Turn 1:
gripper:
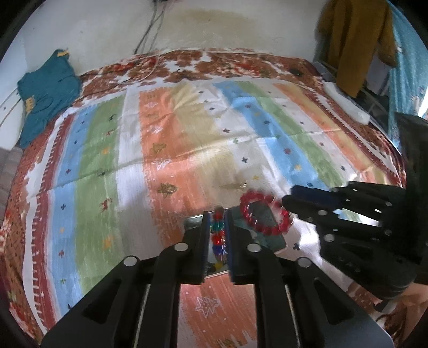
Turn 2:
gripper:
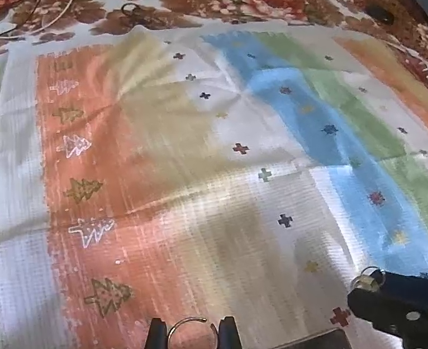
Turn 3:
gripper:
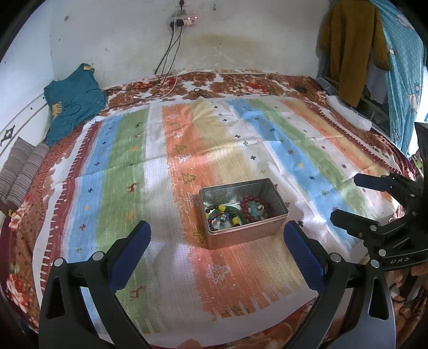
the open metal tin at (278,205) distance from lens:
27.9 cm.
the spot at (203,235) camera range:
29.1 cm.
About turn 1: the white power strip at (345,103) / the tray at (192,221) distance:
108.9 cm.
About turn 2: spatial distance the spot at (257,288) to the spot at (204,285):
4.7 cm.
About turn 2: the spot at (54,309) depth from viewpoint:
24.6 cm.
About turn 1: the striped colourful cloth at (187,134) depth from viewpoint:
41.6 cm.
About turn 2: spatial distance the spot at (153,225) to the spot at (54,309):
11.9 cm.
